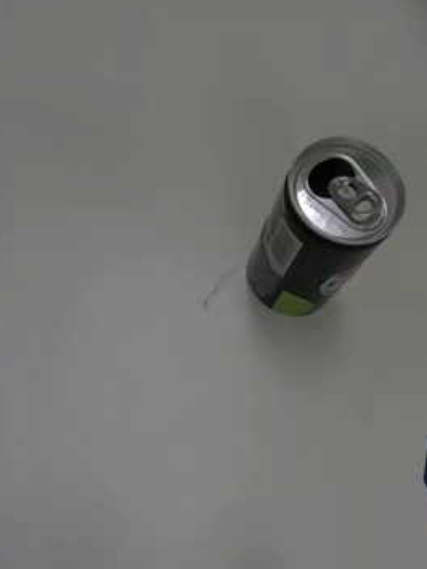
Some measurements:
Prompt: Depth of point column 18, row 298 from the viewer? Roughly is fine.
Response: 32 cm from the camera.

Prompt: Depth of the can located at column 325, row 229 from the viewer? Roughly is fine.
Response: 27 cm from the camera.

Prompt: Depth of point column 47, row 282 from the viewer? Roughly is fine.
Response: 33 cm from the camera.

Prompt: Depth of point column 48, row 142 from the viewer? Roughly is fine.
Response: 36 cm from the camera.

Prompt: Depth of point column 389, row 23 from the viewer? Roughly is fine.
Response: 44 cm from the camera.

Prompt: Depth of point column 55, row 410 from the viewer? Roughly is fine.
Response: 31 cm from the camera.

